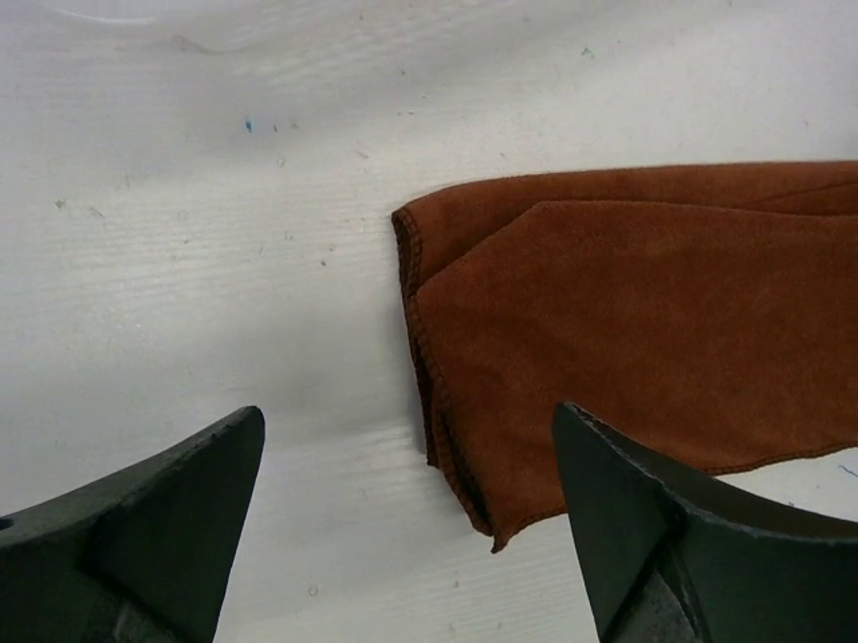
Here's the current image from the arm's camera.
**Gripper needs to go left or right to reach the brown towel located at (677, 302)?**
Pretty sure it's right.

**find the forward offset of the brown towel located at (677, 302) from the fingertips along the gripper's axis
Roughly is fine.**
About 9 centimeters along the axis.

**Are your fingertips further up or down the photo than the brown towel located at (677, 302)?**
The fingertips are further down in the photo.

